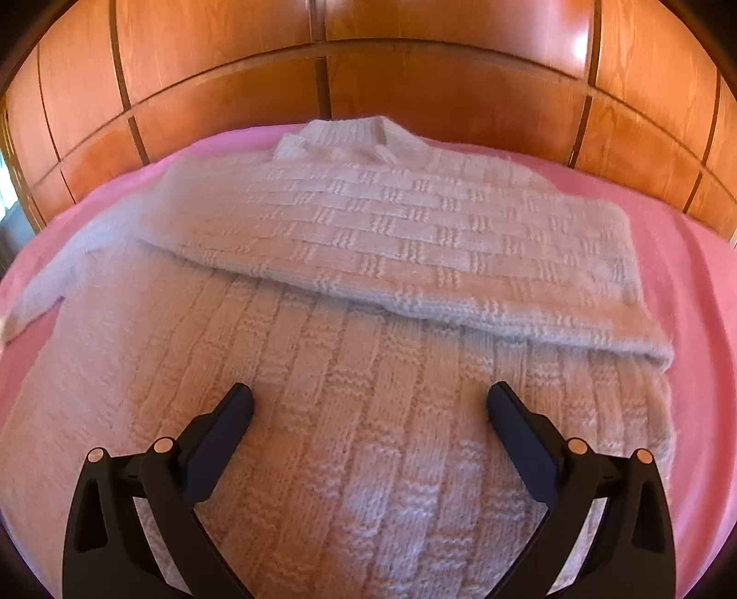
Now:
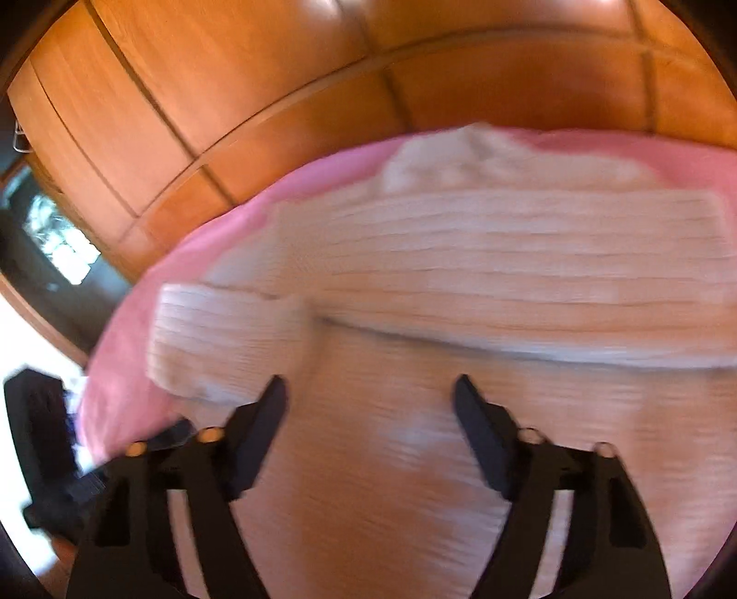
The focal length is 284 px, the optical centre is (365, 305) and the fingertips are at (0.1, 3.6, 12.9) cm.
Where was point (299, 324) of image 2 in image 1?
[156, 258]
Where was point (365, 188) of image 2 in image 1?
[260, 154]
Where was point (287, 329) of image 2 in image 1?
[145, 263]
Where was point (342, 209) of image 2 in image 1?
[232, 168]
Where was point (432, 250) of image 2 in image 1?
[298, 206]
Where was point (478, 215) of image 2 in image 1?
[354, 184]
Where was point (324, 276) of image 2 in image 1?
[194, 219]
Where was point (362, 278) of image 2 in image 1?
[226, 223]
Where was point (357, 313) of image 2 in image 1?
[209, 250]
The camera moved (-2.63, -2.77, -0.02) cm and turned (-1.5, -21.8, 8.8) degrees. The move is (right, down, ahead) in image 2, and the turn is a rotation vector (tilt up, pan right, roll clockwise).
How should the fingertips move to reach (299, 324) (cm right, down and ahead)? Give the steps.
Match in image 1: (156, 258)
Lens distortion: significant, but it mostly cancels in the depth
With the camera's turn undone = (156, 258) rotated by (1.5, 21.8, -8.8) degrees = (286, 279)
Disparity in y = 279 - 324 = -45 px
Pixels from centre = 279 - 305 = -26 px
Depth = (focal length * move down - pixels from centre * move ahead) / disparity = (284 * (-2.77) - (-26) * (-0.02)) / (-45) = (-786.68 - 0.52) / (-45) = -787.2 / (-45) = 17.5 cm
Right of the camera = (x - centre x) * depth / focal length = (299 - 365) * 17.5 / 284 = -4.1 cm
Down from the camera = (y - centre y) * depth / focal length = (324 - 305) * 17.5 / 284 = 1.2 cm
From the fingertips = (right, down, depth) - fingertips = (-4.1, 1.2, 17.5) - (0.1, 3.6, 12.9) = (-4.2, -2.4, 4.6) cm
Is that point where the fingertips would close? no
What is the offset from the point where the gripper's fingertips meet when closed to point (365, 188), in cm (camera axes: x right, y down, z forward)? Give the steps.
Match in image 1: (260, 154)
Lens distortion: too large to triangulate
Depth by eye: about 22.8 cm
Right of the camera: about 0.0 cm
Down from the camera: about -10.0 cm
From the fingertips = (right, down, depth) - fingertips = (0.0, -10.0, 22.8) - (0.1, 3.6, 12.9) = (-0.1, -13.6, 9.9) cm
Is that point where the fingertips would close? no
